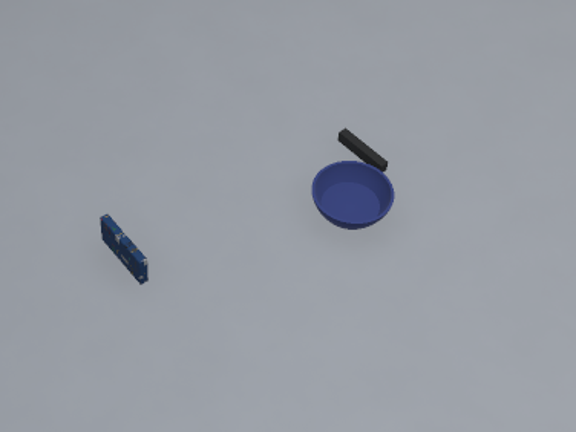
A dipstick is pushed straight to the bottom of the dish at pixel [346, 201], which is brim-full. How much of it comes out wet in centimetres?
2.1
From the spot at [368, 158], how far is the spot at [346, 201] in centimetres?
6.6
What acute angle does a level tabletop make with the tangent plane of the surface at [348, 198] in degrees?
0
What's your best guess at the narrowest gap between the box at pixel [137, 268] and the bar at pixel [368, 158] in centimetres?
28.4
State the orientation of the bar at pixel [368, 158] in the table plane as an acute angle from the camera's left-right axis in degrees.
47
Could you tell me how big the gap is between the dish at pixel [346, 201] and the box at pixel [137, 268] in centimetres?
19.0
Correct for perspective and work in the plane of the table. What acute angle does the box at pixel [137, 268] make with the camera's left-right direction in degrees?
51
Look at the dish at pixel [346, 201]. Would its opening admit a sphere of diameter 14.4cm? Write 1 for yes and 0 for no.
0
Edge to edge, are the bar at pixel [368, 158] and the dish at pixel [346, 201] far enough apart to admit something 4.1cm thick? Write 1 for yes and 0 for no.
0
